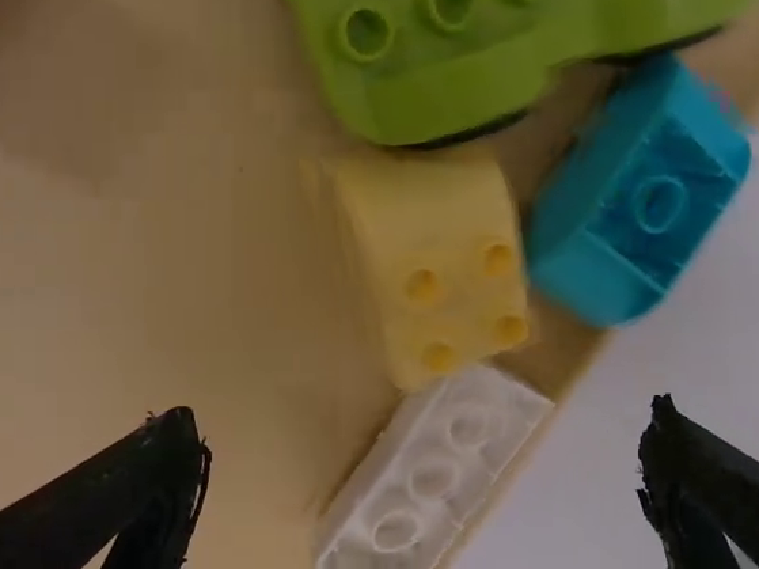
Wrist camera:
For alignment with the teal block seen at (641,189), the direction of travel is right.
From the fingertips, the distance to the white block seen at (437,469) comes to 1.6 inches.
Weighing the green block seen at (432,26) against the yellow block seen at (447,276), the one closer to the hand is the yellow block.
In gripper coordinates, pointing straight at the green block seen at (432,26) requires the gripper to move up.
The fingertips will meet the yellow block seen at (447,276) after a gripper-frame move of 0.2 inches to the right, 0.8 inches up and 0.9 inches forward.
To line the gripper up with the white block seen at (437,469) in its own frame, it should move 0.2 inches to the right and 1.3 inches down.
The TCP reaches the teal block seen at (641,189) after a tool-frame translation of 1.9 inches to the right, 1.3 inches up and 1.5 inches forward.
